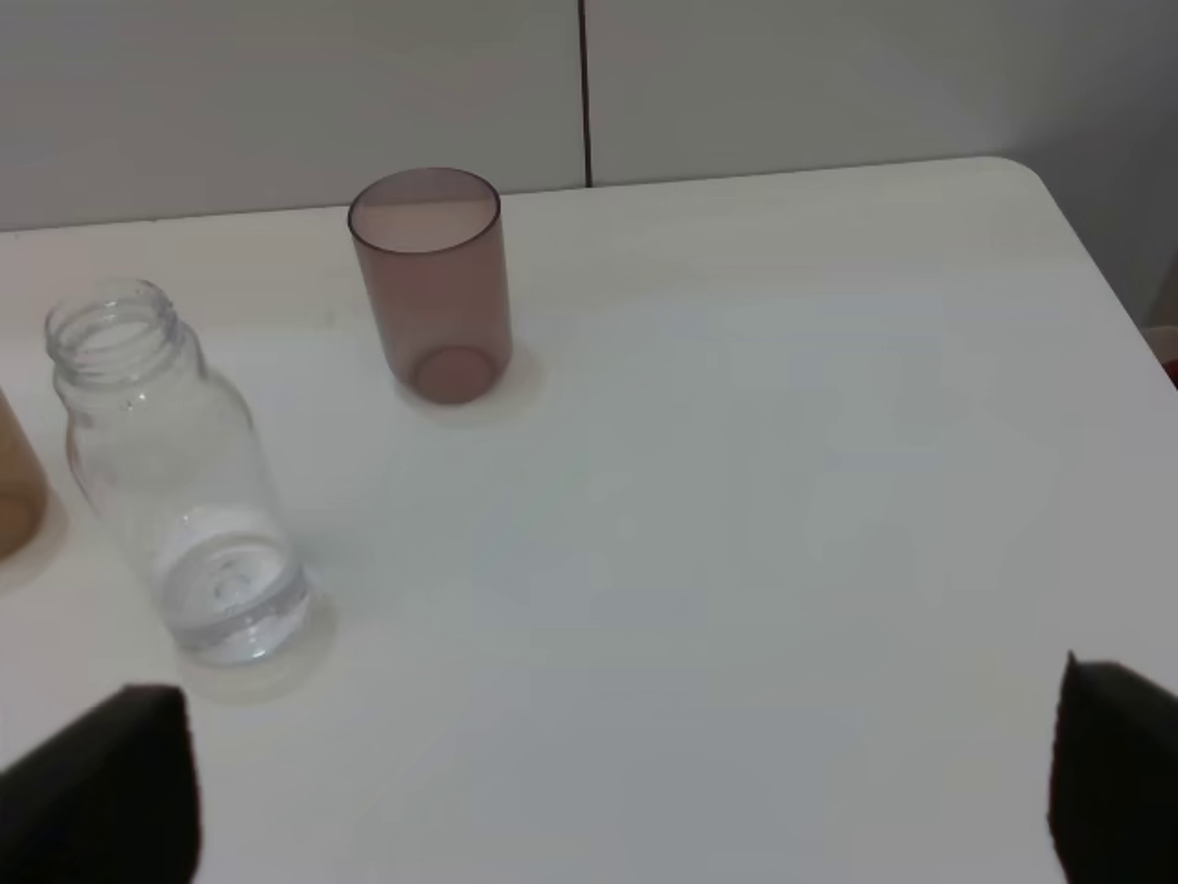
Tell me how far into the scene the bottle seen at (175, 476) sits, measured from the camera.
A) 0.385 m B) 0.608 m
A

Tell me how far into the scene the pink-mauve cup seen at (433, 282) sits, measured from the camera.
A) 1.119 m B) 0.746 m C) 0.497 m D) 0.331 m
C

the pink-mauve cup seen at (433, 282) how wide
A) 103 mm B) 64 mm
B

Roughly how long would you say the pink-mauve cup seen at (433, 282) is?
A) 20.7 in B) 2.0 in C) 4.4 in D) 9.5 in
C

